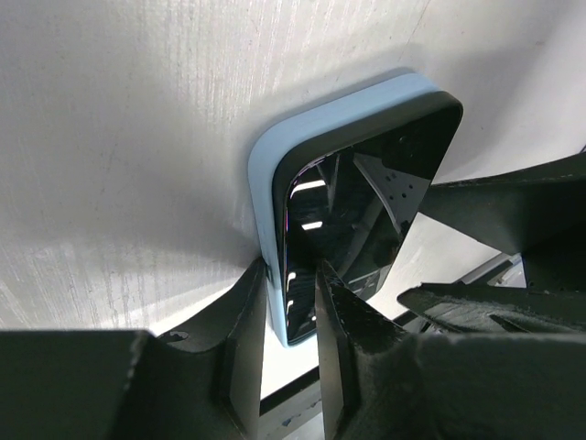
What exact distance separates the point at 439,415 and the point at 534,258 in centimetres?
19.8

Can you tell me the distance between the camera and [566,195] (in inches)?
6.15

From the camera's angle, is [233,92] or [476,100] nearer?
[233,92]

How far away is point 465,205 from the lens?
0.582 feet

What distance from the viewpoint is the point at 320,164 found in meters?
0.100

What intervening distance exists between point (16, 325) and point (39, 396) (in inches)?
3.22

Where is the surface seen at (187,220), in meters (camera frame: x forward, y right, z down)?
(0.103, -0.031, -0.002)

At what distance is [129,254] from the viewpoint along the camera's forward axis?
9.9cm

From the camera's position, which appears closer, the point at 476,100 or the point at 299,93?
the point at 299,93

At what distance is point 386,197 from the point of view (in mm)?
134

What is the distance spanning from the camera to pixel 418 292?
0.151 m

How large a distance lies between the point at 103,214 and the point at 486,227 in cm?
17.5

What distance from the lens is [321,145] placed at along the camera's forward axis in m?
0.099

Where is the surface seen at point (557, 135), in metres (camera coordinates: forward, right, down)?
(0.260, 0.192, -0.066)

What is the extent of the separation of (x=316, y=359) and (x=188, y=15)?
0.878ft

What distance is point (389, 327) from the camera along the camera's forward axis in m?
0.080

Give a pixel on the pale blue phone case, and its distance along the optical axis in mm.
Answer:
[261, 164], 100 mm

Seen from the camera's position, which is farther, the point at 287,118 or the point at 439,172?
the point at 439,172
